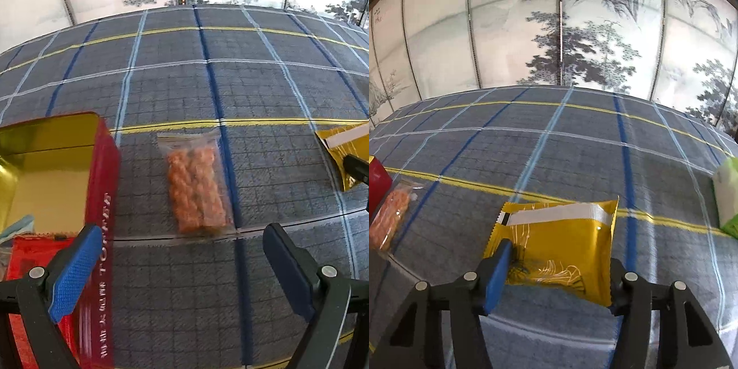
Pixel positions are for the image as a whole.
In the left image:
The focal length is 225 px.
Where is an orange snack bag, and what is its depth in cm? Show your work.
Pixel: (197, 186)
Edge pixels: (168, 187), (220, 180)
Size in pixels = sqrt((220 - 168)**2 + (187 - 180)**2) = 52 px
True size ~ 3.9 cm
Distance from the camera = focal length * true size / size in pixels = 225 * 3.9 / 52 = 16.9 cm
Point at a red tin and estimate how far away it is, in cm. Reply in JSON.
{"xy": [100, 208], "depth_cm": 14.3}
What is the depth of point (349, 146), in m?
0.179
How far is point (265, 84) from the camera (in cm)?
24.4
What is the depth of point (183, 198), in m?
0.160
